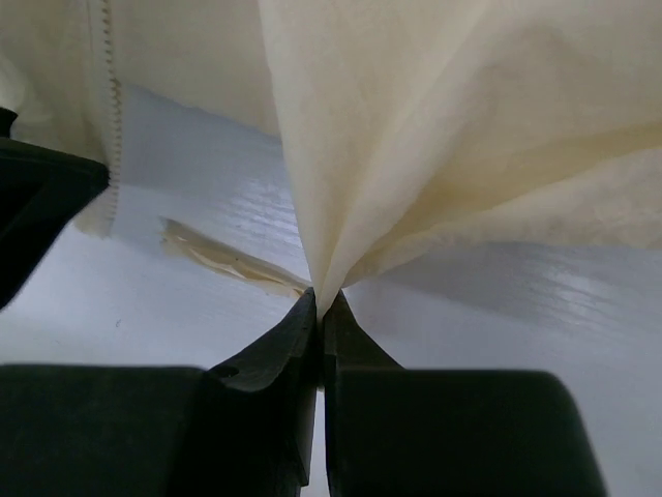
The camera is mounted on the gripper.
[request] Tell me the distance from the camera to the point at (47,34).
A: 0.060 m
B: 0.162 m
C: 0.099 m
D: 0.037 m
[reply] B
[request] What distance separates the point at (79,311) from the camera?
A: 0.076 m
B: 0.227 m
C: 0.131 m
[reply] B
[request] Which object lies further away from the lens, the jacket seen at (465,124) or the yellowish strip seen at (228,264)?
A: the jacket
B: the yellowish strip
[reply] B
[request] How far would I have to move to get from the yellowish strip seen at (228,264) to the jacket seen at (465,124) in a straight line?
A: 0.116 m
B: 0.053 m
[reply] A
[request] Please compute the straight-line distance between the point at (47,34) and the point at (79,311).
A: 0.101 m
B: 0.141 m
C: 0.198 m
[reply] B
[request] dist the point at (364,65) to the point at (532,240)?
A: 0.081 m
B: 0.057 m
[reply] A
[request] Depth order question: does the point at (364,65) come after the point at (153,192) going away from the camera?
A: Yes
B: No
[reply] B
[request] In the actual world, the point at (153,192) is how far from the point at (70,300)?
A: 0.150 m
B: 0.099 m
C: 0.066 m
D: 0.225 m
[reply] B
